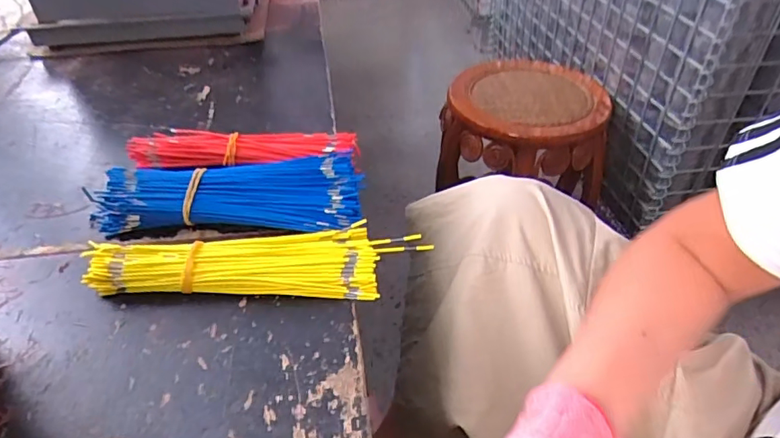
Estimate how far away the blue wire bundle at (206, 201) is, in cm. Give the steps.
Edges: (86, 196), (363, 176)
Real span ≈ 27.0 cm
Span in the image = √((363 - 86)² + (196 - 176)²) = 278 px
Focal length ≈ 520 px
Distance = focal length · real span / span in the image = 520 · 27.0 / 278 = 50.5 cm
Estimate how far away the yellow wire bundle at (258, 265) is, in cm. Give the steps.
Edges: (90, 241), (431, 250)
Real span ≈ 29.5 cm
Span in the image = √((431 - 90)² + (250 - 241)²) = 341 px
Distance = focal length · real span / span in the image = 520 · 29.5 / 341 = 45.0 cm
